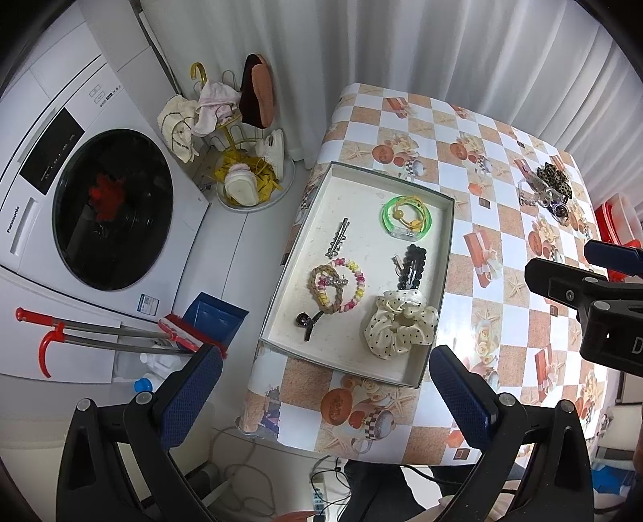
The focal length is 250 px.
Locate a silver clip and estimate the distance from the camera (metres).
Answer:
(336, 243), 0.362 metres

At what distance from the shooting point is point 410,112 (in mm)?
473

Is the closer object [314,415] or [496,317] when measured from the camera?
[314,415]

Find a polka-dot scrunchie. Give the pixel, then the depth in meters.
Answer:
(400, 323), 0.310 meters

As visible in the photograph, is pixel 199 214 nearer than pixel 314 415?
No

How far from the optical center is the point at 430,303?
33.4cm

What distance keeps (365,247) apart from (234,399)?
0.844 m

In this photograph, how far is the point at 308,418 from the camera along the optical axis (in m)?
0.297

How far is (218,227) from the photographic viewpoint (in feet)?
3.446

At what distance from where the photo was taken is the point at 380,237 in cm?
36.7

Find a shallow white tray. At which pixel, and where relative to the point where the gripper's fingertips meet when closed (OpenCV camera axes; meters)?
(358, 200), offset (0.055, -0.154, 0.259)

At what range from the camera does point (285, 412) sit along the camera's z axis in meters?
0.302

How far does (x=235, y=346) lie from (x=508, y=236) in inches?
37.42

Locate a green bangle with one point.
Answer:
[406, 219]

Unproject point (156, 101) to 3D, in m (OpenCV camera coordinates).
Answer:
(-0.684, -0.702, 0.647)

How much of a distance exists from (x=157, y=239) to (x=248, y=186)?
0.404 meters

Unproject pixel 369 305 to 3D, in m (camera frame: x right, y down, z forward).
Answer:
(0.062, 0.043, 0.336)

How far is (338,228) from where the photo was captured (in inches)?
14.78

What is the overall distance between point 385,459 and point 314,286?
0.273 metres

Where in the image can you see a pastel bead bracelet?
(354, 285)

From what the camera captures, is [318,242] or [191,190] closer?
[318,242]

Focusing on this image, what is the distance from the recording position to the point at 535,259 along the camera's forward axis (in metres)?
0.097

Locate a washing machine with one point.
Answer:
[80, 200]
